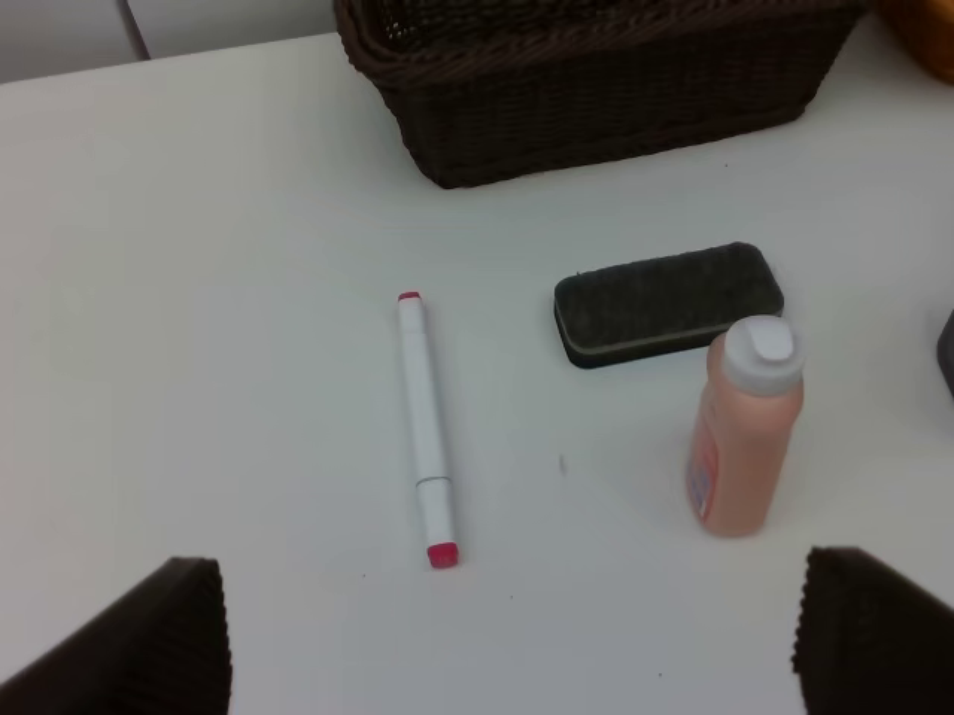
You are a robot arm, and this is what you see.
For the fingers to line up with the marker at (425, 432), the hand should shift 2.9 centimeters to the left.
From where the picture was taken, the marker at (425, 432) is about 41.6 centimeters away.
